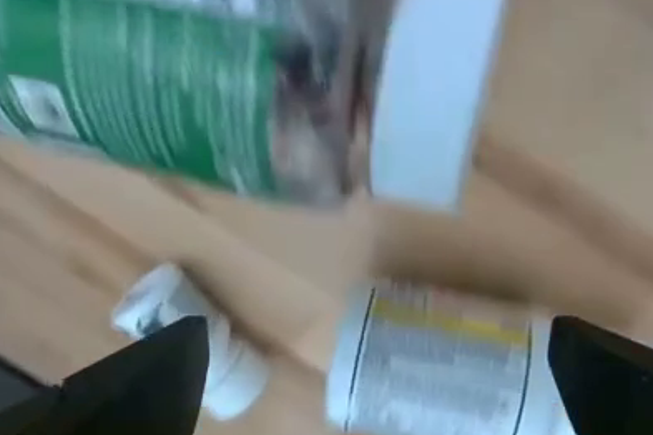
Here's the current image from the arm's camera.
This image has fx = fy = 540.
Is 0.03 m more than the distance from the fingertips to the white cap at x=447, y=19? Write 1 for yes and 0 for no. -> 0
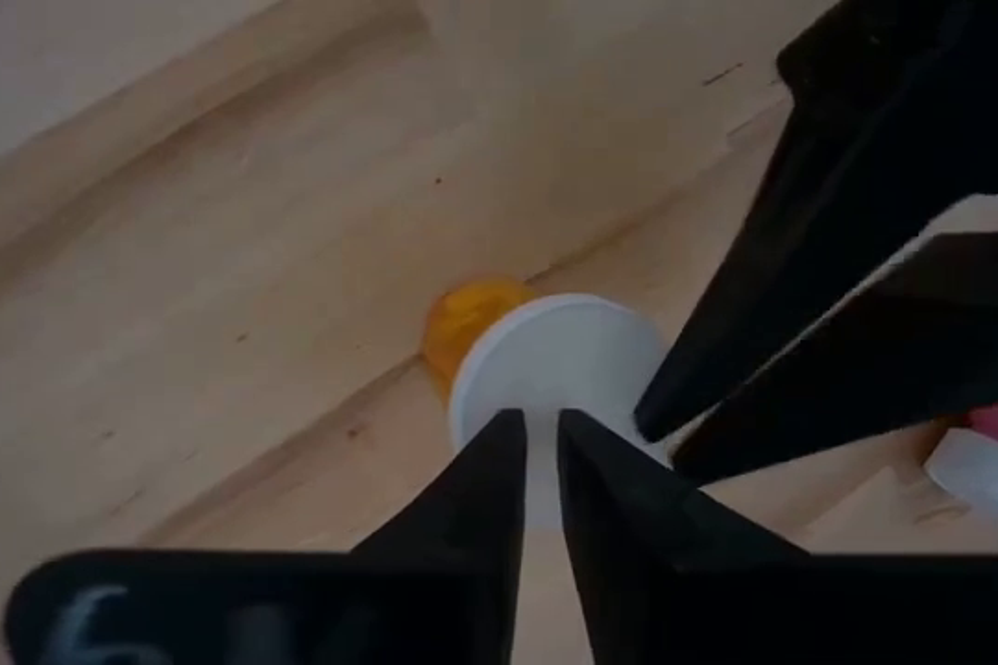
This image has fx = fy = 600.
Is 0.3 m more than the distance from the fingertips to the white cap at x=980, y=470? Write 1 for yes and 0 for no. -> 1
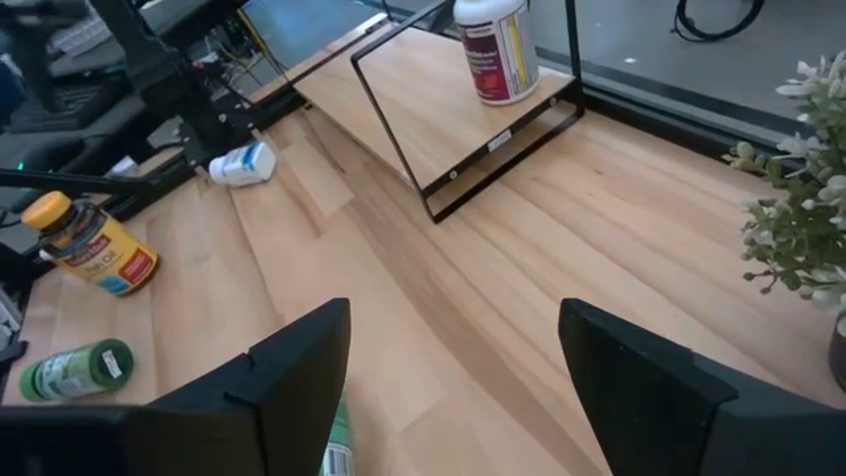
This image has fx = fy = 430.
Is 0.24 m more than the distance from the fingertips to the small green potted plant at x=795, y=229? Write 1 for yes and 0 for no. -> 1
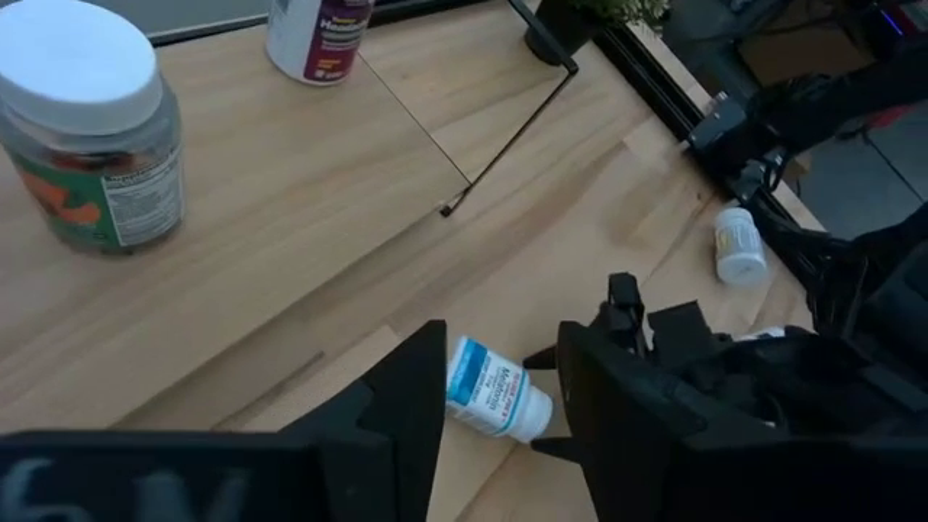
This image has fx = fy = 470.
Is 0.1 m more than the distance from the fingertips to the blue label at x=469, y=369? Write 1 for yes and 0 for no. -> 0
